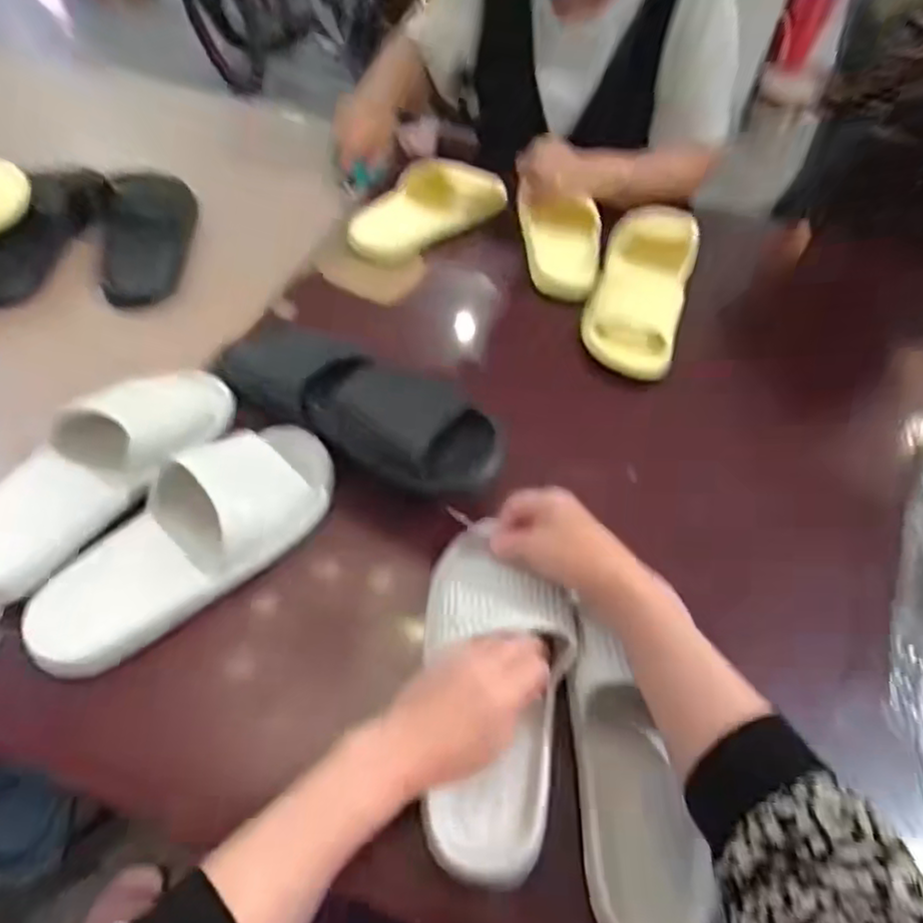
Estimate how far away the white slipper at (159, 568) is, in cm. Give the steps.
Edge pixels: (23, 645), (322, 444)
Real size across the view ≈ 29.5 cm
Size in pixels = √((322 - 23)² + (645 - 444)²) = 360 px
Focal length ≈ 630 px
Distance = focal length × real size / size in pixels = 630 × 29.5 / 360 = 51.6 cm
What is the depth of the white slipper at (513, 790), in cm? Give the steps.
Edge pixels: (508, 565), (470, 883)
Real size across the view ≈ 23.4 cm
Size in pixels = √((508 - 470)² + (883 - 565)²) = 320 px
Distance = focal length × real size / size in pixels = 630 × 23.4 / 320 = 46.1 cm
